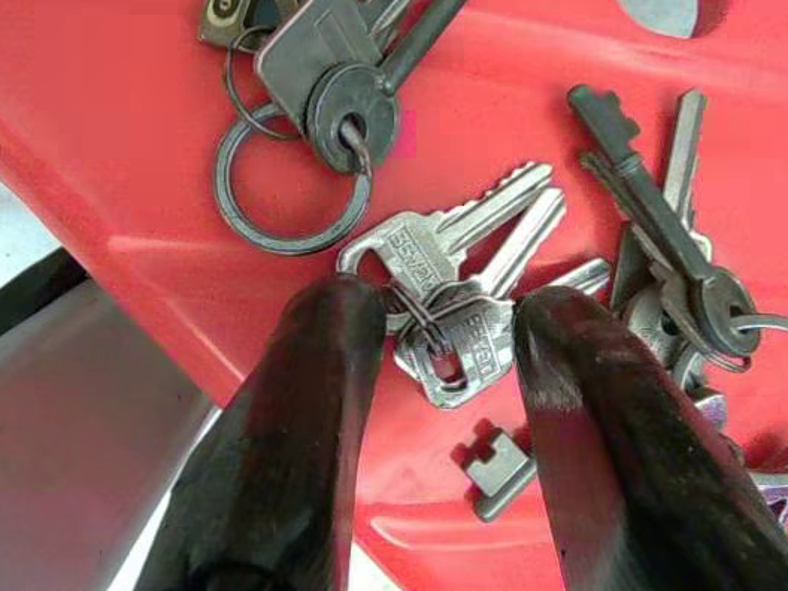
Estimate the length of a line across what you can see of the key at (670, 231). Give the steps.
True span ≈ 6.2 cm
Endpoints: (576, 89), (750, 352)
Span in the image = √((750 − 576)² + (352 − 89)²) = 315 px
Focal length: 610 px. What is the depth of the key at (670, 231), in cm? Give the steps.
Distance from the camera = focal length × true span / span in the image = 610 × 6.2 / 315 = 12.0 cm
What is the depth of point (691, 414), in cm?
6.4
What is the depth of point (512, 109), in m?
0.122
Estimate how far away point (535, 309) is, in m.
0.092
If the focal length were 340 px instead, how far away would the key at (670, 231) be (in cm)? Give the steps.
Distance from the camera = focal length × true span / span in the image = 340 × 6.2 / 315 = 6.7 cm
